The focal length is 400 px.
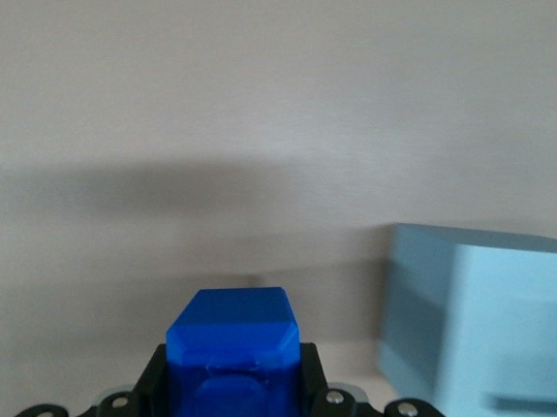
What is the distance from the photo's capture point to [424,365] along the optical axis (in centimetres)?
19.1

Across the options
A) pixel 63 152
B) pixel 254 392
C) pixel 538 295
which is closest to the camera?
pixel 254 392

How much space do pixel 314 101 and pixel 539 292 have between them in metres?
0.149

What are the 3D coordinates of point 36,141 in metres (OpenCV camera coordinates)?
(-0.142, -0.039, 0.227)

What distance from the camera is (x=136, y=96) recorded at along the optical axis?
0.229 m

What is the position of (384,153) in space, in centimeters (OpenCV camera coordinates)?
(6.3, -3.3, 24.1)

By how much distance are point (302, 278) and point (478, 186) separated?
12.2 cm

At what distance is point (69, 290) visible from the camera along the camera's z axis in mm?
234

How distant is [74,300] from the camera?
235 millimetres

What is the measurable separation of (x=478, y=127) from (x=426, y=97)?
3.7 centimetres

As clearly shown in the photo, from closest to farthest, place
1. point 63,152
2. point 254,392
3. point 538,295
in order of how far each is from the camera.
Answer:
point 254,392
point 538,295
point 63,152

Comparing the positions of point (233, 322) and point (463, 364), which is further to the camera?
point (463, 364)

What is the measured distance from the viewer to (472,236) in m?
0.205

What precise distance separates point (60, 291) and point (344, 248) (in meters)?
0.174

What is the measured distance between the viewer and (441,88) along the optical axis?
241 mm

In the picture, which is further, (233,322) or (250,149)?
(250,149)

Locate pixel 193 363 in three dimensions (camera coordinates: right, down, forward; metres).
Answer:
(-0.027, 0.050, 0.126)

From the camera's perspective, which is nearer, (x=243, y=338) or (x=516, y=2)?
(x=243, y=338)

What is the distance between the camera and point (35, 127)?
0.227 m

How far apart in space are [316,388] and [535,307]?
0.396 ft

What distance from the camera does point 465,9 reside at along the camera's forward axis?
23.9 cm

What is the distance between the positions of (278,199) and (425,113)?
0.334 ft

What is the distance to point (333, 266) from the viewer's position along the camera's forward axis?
0.244 m
